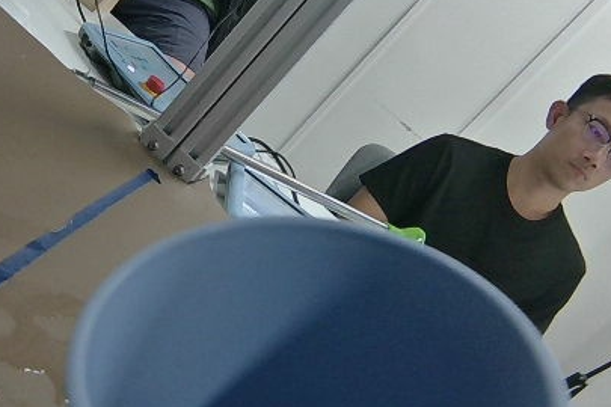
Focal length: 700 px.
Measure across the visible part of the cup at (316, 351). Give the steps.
Actual size ≈ 8.4 cm
Edges: (71, 351), (548, 351)
Size in the image = 548 − 71 = 477 px
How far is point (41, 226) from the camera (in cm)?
42.4
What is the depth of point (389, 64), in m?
2.463
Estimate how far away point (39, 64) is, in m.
0.624
